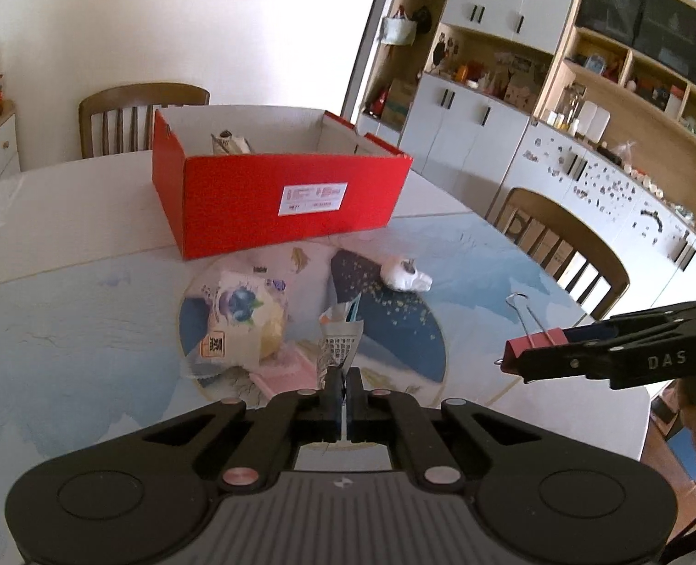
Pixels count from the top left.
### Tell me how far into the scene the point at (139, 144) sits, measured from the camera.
~96.9 centimeters

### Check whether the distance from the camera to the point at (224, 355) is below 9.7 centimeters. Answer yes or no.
No

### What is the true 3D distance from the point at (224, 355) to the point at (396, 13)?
~335.0 centimeters

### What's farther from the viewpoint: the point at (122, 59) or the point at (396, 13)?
The point at (396, 13)

